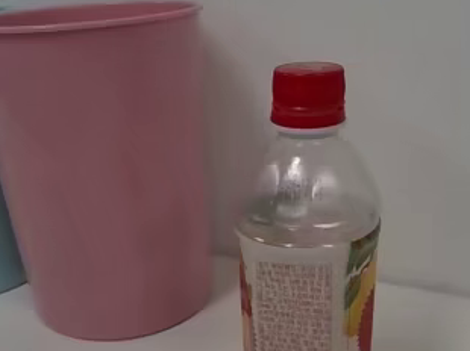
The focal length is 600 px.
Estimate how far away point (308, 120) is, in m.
0.246
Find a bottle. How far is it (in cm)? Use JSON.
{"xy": [310, 236], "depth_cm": 25.4}
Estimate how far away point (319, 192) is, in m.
0.254
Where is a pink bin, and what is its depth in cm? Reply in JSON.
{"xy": [99, 152], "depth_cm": 38.0}
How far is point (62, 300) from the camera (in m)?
0.435
